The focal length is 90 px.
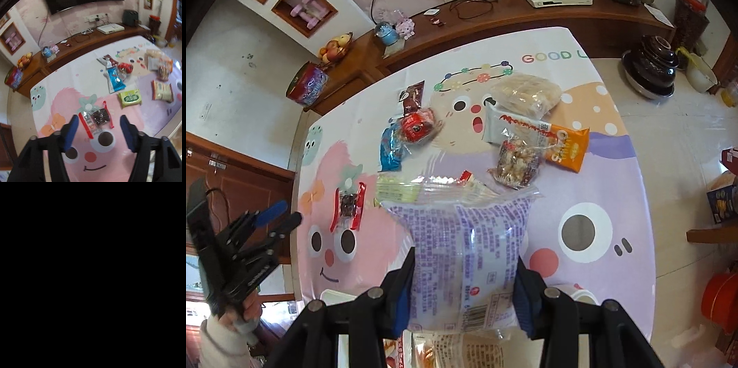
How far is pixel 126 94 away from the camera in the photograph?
0.731 feet

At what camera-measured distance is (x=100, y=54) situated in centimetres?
33.6

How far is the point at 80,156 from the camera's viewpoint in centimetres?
18.9

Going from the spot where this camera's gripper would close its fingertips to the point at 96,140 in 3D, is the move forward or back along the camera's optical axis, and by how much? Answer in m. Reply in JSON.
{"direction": "forward", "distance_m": 0.074}

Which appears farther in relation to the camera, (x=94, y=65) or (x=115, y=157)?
(x=94, y=65)

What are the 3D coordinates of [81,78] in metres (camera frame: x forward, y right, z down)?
(0.300, -0.034, -0.043)

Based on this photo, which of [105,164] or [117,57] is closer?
[105,164]

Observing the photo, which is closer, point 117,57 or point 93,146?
point 93,146

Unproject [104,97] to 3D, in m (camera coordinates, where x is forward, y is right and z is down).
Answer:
(0.251, 0.040, 0.019)

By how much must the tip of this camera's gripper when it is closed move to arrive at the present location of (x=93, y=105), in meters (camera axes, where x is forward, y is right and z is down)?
(0.119, -0.002, 0.002)

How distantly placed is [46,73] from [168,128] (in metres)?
1.068

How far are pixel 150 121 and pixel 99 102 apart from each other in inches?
6.44

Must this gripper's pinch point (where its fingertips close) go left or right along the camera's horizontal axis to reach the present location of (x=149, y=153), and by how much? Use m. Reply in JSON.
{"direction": "right", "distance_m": 0.034}

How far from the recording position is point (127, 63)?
0.948 ft

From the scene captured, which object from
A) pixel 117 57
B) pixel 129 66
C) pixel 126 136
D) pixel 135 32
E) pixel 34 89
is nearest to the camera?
pixel 126 136

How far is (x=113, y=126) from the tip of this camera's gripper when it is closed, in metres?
0.109

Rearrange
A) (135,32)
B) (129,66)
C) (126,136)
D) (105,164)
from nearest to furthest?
(126,136), (105,164), (129,66), (135,32)

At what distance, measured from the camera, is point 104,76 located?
28.4cm

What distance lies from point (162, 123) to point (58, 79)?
0.393m

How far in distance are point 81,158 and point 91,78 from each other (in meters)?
0.257

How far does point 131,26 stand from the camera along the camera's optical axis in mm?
985

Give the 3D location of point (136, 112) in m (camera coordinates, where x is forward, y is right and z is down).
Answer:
(0.211, 0.127, 0.059)

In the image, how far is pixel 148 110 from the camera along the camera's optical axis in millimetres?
204

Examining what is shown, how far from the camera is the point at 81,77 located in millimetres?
301

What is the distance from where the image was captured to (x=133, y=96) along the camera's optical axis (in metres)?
0.216

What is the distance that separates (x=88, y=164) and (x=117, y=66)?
310mm

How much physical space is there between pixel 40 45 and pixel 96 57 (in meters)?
1.126
